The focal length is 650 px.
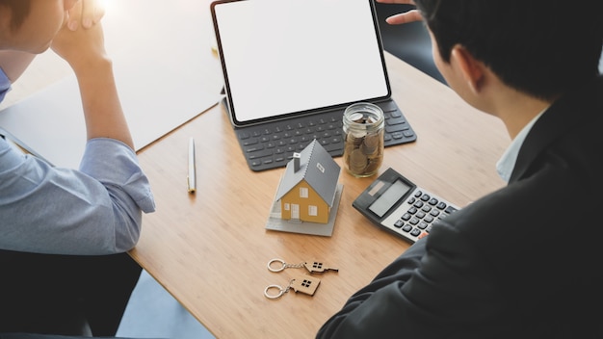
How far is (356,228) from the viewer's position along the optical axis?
110cm

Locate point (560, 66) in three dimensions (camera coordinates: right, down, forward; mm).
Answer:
(301, -120, 762)

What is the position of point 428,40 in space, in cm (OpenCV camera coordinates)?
(37, -37, 191)

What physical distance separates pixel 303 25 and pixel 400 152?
32 cm

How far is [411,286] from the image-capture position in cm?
79

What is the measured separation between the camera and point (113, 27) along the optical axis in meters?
1.66

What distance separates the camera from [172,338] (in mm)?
1868

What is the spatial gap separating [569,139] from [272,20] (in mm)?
717

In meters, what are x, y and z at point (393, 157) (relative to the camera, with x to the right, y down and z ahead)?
(0.17, -0.02, 1.23)

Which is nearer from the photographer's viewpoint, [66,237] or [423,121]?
[66,237]

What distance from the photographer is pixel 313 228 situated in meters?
1.10

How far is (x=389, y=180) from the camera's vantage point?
1151 millimetres

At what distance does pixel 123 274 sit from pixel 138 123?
0.36 metres

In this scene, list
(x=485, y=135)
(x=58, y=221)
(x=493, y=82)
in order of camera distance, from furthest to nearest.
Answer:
(x=485, y=135), (x=58, y=221), (x=493, y=82)

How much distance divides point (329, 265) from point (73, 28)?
625 mm

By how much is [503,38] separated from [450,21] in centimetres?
7

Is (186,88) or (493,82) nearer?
(493,82)

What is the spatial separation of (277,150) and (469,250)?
23.7 inches

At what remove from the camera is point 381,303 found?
0.84m

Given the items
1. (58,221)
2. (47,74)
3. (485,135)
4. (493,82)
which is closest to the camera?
(493,82)

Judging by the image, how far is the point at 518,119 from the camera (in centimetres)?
84

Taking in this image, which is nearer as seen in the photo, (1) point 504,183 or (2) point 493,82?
(2) point 493,82

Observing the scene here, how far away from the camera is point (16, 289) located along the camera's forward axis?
125cm
